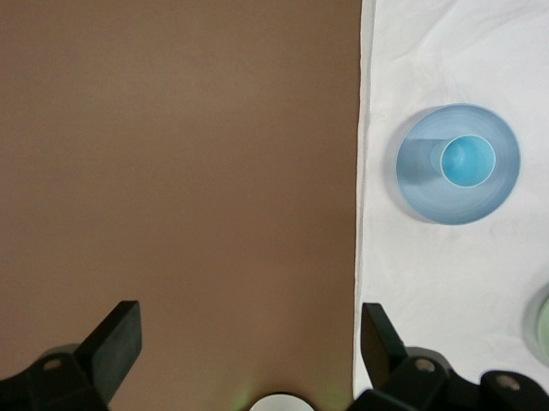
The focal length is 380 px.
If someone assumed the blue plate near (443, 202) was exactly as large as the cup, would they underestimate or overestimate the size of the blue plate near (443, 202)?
underestimate
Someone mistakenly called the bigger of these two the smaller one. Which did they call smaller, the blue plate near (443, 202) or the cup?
the blue plate
